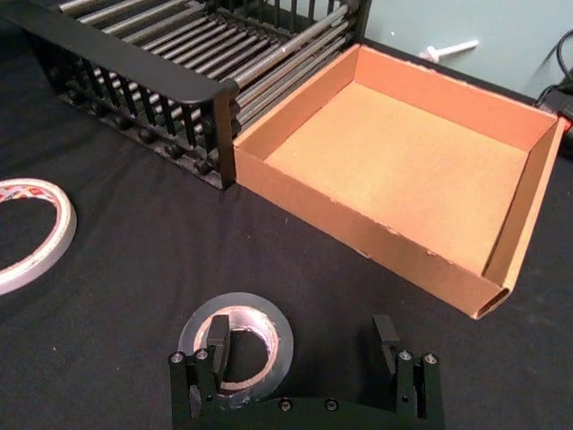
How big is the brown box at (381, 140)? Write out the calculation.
Real span ≈ 20.2 cm
Edge pixels: (296, 91), (532, 228)
Span in pixels = √((532 − 296)² + (228 − 91)²) = 273 px
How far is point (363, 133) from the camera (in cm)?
32.9
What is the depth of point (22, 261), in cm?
22.1
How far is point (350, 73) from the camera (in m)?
0.371
